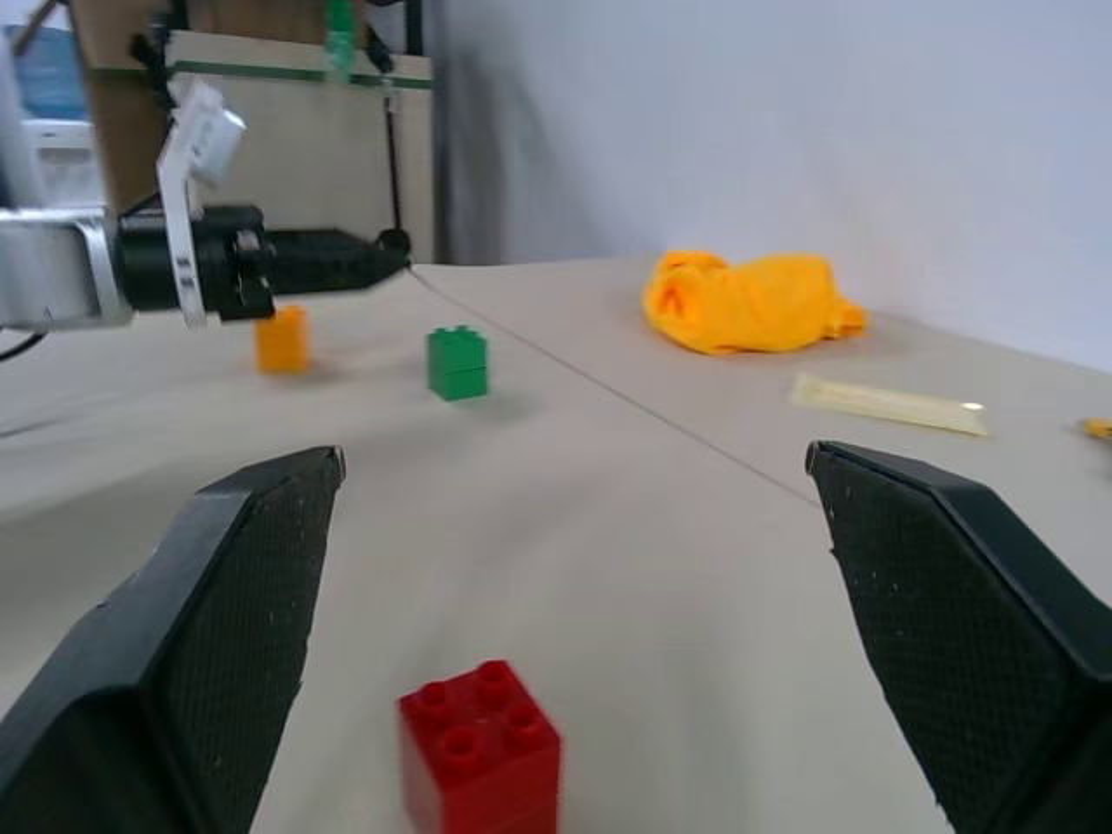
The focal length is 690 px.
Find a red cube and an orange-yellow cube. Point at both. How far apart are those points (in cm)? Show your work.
Red cube: at (482, 749), depth ≈ 16.2 cm
Orange-yellow cube: at (282, 339), depth ≈ 48.3 cm
Difference in the image plane ≈ 21.7 cm
Depth difference = 48.3 - 16.2 = 32.1 cm
Total distance = √(difference in the image plane² + depth difference²) = √(21.7² + 32.1²) = 38.7 cm
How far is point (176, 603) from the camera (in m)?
0.061
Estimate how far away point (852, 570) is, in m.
0.091
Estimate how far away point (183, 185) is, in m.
0.329
